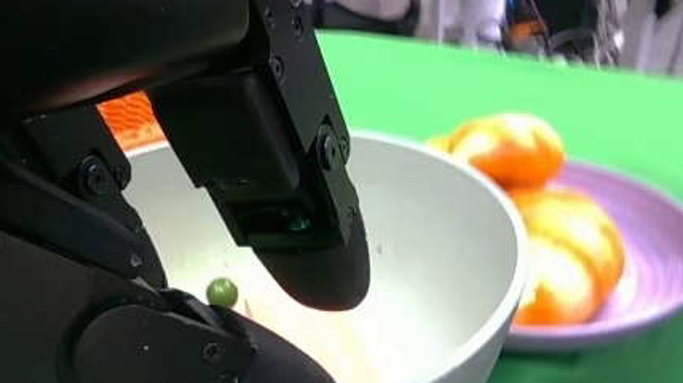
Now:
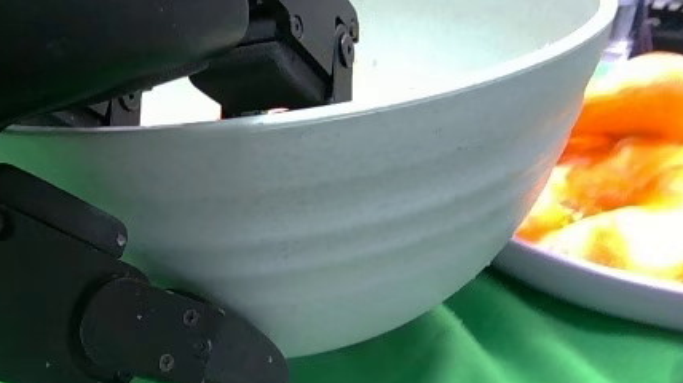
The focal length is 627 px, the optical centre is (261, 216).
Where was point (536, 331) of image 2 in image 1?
hidden
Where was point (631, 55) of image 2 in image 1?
out of view
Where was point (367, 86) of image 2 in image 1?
hidden
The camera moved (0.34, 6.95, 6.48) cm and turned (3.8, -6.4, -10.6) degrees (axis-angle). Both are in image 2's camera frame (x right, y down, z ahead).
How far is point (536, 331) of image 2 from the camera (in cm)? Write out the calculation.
In image 1: hidden, so can't triangulate
Depth ≈ 21.2 cm
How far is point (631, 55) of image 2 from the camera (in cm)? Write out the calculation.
In image 1: out of view, so can't triangulate
Depth ≈ 237.9 cm
